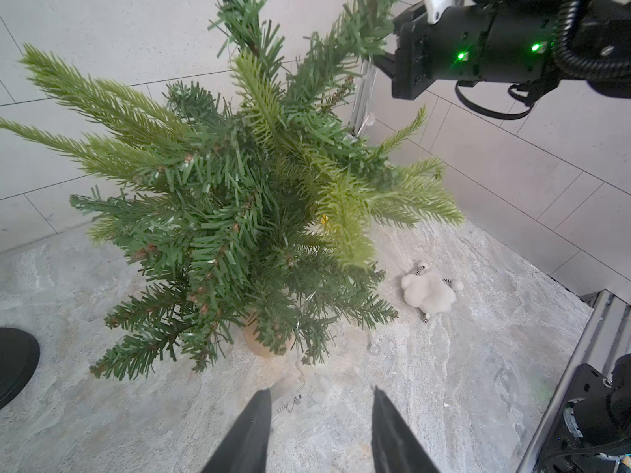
Question: What two moves in the plane at right angles to the fingers would put the TCP in line with the tree? Report lengths in millimeters.
Answer: left 48 mm, up 32 mm

Question: Lateral shift needed to align the end effector with the small fluffy white toy? Report lengths in millimeters.
Answer: right 190 mm

Question: Along the line the hand is pointing, how far ahead of the fingertips does the small fluffy white toy lie? Report lengths in millimeters.
Answer: approx. 324 mm

Question: Would the tree remain out ahead of the end effector after it moves 60 mm forward? Return a boolean.
Answer: true

